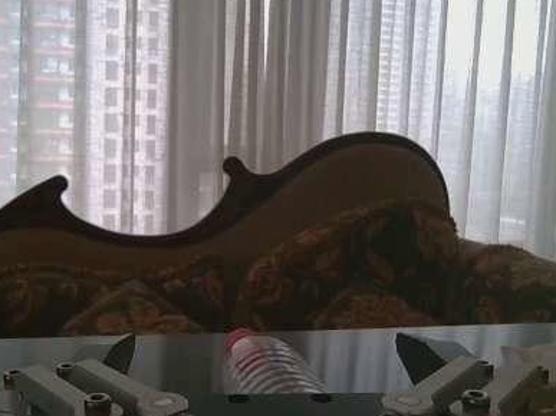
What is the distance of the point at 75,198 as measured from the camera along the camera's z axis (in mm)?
2257

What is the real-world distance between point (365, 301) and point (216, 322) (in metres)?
0.424

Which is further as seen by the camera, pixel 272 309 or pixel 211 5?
pixel 211 5

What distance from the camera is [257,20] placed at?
243.8cm

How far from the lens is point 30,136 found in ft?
7.193

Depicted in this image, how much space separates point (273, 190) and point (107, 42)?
0.971 metres

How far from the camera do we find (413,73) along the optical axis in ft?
8.847

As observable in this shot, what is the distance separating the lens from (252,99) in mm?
2470

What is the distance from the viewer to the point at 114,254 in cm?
168.8

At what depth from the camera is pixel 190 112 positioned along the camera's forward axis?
2.380 meters

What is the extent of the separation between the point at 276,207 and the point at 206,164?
2.101 feet

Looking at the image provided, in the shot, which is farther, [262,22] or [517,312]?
[262,22]

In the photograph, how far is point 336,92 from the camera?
259.2 centimetres

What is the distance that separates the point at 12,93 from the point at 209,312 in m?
1.260

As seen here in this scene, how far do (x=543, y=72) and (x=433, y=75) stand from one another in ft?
2.027

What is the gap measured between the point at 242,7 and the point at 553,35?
159.7 cm

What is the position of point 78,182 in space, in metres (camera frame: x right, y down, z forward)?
(-0.812, -0.103, 2.247)

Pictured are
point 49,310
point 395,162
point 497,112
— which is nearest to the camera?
point 49,310

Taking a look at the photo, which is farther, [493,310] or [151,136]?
[151,136]

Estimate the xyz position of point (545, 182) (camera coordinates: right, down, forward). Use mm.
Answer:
(1359, -128, 2980)

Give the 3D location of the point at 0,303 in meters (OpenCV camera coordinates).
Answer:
(-0.720, 0.248, 1.414)

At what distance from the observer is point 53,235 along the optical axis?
5.502ft

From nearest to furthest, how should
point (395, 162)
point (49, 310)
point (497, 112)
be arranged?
point (49, 310) → point (395, 162) → point (497, 112)
